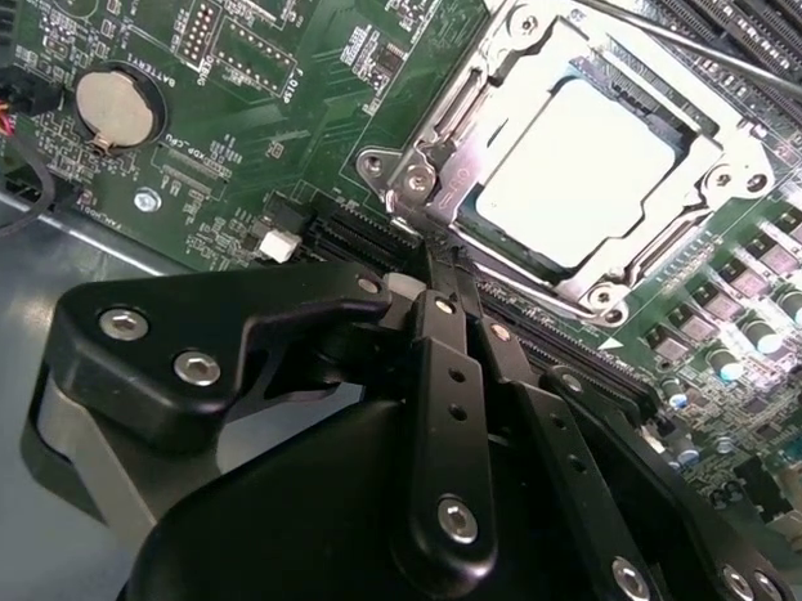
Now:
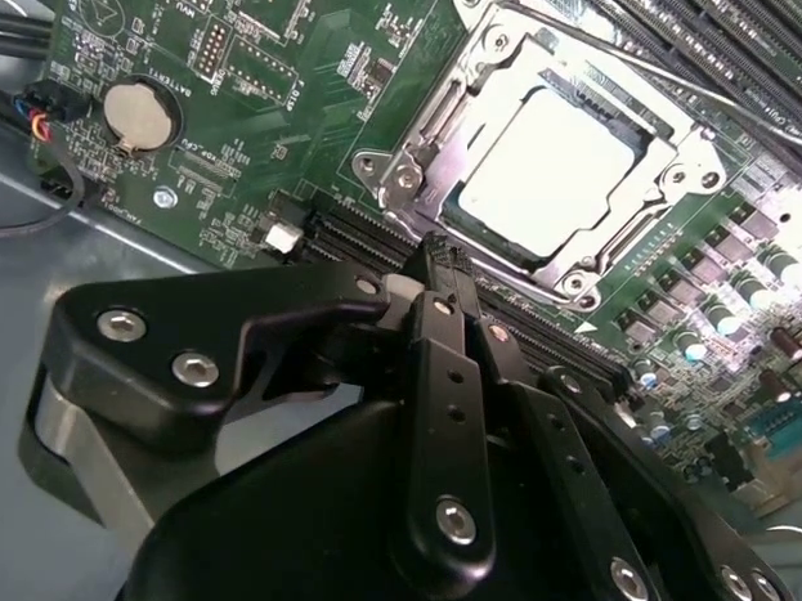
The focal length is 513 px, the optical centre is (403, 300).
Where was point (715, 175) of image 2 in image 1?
[762, 178]
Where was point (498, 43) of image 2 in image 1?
[526, 26]
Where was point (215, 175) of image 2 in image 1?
[203, 175]
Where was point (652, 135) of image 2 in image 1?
[695, 133]
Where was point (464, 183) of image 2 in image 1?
[482, 185]
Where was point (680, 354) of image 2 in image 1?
[713, 373]
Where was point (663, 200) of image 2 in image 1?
[704, 205]
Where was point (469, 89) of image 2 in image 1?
[490, 79]
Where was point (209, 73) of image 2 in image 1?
[195, 61]
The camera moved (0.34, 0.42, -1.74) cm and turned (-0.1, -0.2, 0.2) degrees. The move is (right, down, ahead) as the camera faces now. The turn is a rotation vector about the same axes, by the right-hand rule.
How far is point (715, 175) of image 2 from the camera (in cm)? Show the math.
Match in image 1: (762, 178)
Lens distortion: small
With the camera's turn undone = (762, 178) rotated by (0.1, 0.2, -0.2) degrees = (764, 175)
Disparity in x = 764 - 715 = 49 px
Pixels from centre = 764 - 403 = 361 px
Depth = (focal length × move right - pixels from centre × move ahead) / disparity = (513 × 0.34 - 361 × (-1.74)) / 49 = (174.42 - (-628.14)) / 49 = 802.56 / 49 = 16.4 cm
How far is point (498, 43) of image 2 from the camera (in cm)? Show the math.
Match in image 1: (526, 26)
Lens distortion: small
With the camera's turn undone = (526, 26) rotated by (0.1, 0.2, -0.2) degrees = (527, 24)
Disparity in x = 527 - 498 = 29 px
Pixels from centre = 527 - 403 = 124 px
Depth = (focal length × move right - pixels from centre × move ahead) / disparity = (513 × 0.34 - 124 × (-1.74)) / 29 = (174.42 - (-215.76)) / 29 = 390.18 / 29 = 13.5 cm
